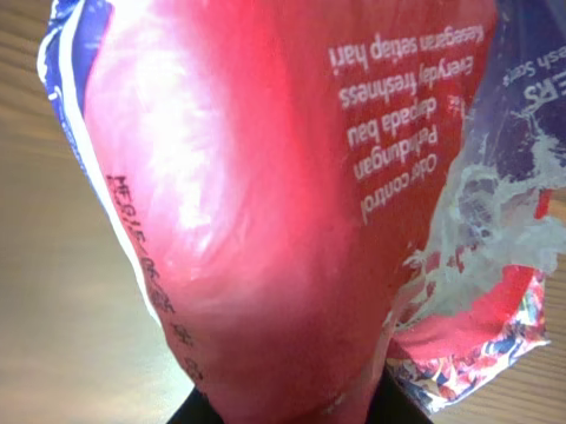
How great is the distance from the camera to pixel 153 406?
0.874 ft

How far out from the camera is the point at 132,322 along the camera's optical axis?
0.259m

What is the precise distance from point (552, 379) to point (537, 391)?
0.035 feet

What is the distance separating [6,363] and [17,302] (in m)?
0.052

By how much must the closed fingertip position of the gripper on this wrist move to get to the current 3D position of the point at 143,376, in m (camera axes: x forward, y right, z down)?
(0.169, -0.096, 0.080)

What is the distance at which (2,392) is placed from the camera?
0.290 meters

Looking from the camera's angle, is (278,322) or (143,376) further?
(143,376)

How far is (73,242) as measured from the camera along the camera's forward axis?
0.258 m

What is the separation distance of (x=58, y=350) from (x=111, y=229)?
104 mm

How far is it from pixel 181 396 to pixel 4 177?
0.194m

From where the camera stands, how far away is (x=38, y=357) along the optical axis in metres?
0.279

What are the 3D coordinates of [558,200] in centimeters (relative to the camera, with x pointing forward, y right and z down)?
(20.1, 14.6, -0.6)

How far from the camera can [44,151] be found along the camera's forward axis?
253 mm

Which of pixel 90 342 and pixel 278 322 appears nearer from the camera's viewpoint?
pixel 278 322

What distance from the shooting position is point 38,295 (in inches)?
10.64

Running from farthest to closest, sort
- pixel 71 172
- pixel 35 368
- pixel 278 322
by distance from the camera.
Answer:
pixel 35 368, pixel 71 172, pixel 278 322

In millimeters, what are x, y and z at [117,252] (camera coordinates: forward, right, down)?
(253, -110, 27)

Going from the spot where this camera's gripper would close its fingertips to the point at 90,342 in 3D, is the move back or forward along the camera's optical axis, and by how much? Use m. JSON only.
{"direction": "forward", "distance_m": 0.173}

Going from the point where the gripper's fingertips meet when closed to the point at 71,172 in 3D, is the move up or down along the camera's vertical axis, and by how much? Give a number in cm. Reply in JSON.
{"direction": "up", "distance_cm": 6.1}

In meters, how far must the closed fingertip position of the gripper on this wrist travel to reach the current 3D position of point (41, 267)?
0.241

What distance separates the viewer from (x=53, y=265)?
0.264 m

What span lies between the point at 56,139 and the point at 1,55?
0.066 m

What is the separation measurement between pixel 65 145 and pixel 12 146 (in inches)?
1.64

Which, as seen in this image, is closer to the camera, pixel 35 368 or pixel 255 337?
pixel 255 337

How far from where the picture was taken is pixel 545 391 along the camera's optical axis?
0.216 meters

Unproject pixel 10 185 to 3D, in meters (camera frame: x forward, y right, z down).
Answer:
(0.261, -0.189, -0.018)

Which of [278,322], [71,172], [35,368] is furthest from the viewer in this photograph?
[35,368]
